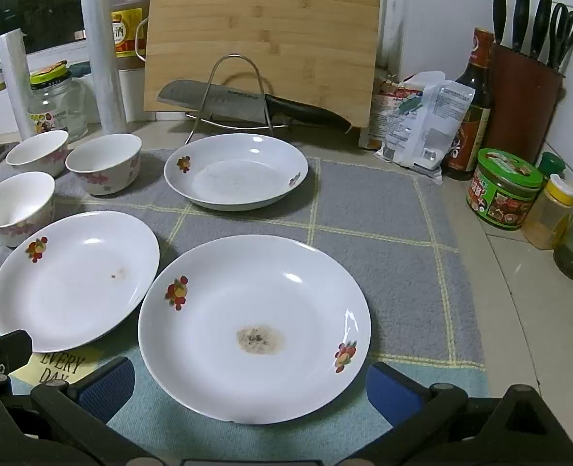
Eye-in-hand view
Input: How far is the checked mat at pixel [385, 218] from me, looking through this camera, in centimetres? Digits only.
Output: 42.4
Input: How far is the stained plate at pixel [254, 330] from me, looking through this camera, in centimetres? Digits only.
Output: 28.3
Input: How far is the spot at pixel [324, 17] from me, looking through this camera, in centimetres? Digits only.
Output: 46.2
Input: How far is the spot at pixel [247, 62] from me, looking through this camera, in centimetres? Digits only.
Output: 49.6
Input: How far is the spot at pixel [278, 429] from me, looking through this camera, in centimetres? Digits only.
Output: 22.3
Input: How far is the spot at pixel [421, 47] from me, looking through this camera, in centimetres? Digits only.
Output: 51.9
